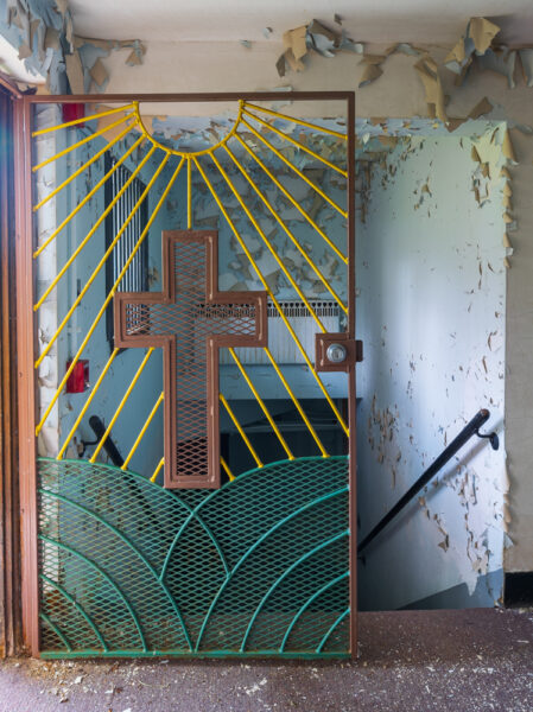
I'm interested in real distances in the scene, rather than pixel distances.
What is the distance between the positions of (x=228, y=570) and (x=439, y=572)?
5.37ft

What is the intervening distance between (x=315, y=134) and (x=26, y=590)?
6.91 feet

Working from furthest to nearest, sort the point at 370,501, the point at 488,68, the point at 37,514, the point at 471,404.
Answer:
the point at 370,501, the point at 471,404, the point at 488,68, the point at 37,514

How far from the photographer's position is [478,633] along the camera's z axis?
2.19m

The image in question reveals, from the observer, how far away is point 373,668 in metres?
1.93

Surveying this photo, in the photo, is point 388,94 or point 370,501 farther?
point 370,501

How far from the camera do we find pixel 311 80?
7.49 feet

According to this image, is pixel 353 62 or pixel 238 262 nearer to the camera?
pixel 353 62

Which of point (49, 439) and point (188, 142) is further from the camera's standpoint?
point (188, 142)

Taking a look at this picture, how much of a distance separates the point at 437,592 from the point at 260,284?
108 inches

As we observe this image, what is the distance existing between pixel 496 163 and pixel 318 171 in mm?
2660

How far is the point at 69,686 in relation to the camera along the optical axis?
6.09 ft

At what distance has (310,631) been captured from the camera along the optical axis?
207cm

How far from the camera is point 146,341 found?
1936mm

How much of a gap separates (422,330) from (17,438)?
243 cm

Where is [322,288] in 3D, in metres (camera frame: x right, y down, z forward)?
(0.46, -0.55, 5.05)

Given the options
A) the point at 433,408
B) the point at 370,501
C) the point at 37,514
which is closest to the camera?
the point at 37,514

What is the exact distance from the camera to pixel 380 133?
2.53 m

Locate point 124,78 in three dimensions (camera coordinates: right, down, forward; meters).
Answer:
(-0.53, -1.03, 2.28)

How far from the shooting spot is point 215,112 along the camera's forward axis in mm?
2291

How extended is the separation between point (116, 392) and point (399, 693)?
204 cm

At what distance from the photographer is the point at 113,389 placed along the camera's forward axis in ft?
10.4

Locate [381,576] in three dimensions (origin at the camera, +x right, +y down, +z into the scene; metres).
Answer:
(0.80, 1.52, 4.23)
